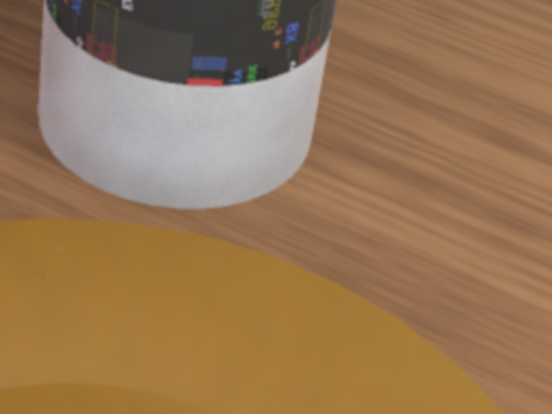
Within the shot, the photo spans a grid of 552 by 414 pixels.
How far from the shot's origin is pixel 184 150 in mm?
441

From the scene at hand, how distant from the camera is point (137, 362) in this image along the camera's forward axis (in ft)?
1.312

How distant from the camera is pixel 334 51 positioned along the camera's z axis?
20.41 inches

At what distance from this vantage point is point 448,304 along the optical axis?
0.439 m

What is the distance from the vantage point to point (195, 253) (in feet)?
1.377

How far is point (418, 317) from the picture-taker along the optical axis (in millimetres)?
433
